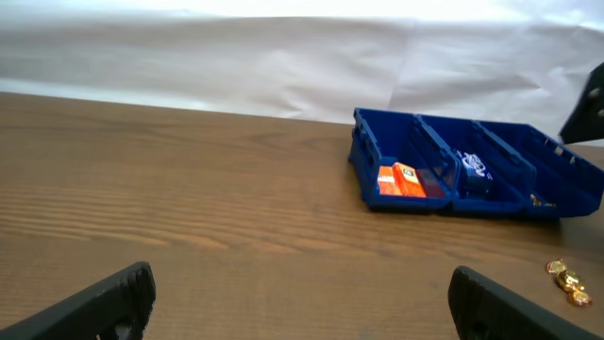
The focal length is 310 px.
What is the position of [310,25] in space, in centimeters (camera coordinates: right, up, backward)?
(2.4, 23.8, -50.2)

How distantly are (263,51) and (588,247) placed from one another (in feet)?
1.781

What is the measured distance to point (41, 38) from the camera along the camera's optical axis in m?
0.521

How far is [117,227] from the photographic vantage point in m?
0.331

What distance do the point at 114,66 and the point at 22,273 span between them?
1.315 feet

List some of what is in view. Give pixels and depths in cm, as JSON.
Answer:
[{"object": "white backdrop", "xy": [236, 65], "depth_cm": 54.3}, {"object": "tray", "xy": [514, 175], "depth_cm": 39.1}]

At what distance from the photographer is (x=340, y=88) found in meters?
0.565

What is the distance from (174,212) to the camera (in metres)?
0.361

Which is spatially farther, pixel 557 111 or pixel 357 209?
pixel 557 111

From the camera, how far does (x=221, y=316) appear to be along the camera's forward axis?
0.853 feet

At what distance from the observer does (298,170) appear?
468mm

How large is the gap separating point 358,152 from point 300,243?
0.559 feet

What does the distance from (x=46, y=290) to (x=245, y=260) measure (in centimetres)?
17.3

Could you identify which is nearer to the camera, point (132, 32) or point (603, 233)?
point (603, 233)

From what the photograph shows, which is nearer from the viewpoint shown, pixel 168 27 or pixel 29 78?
pixel 168 27

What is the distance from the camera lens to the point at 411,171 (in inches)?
16.99

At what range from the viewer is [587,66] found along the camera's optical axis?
551 millimetres

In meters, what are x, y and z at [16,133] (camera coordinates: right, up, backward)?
(-0.428, 0.057, -0.465)
